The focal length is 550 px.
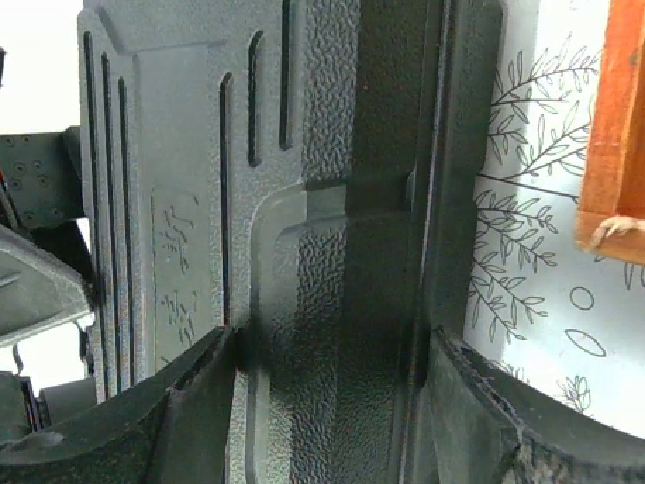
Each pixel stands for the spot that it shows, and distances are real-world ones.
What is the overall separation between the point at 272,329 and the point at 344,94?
0.057m

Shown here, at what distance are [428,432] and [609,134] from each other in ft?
0.321

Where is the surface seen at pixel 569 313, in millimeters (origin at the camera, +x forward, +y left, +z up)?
(138, -63, -18)

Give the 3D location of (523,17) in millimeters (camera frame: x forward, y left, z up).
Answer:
(143, -52, 58)

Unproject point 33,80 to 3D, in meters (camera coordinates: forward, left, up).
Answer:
(0.635, 0.327, 0.182)

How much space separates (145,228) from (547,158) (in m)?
0.127

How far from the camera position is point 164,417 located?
0.086m

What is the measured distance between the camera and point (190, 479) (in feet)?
0.318

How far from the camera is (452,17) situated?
12.2cm

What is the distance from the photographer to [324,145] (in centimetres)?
11.5

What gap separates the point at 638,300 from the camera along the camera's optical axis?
12.4 centimetres

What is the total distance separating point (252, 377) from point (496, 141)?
9.2 cm

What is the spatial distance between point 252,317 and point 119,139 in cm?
9.4

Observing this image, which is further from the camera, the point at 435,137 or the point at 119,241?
the point at 119,241

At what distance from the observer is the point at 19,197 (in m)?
0.277

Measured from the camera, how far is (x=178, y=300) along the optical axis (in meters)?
0.176

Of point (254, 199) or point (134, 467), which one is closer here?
point (134, 467)

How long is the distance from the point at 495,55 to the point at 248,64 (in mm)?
67

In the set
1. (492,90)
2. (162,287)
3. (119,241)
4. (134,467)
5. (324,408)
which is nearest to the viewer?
(134,467)

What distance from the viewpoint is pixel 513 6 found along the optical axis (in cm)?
14.5

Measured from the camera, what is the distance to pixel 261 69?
12.6 centimetres

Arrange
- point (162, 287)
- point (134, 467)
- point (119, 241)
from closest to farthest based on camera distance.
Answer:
point (134, 467), point (162, 287), point (119, 241)

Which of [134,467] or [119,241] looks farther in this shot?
[119,241]
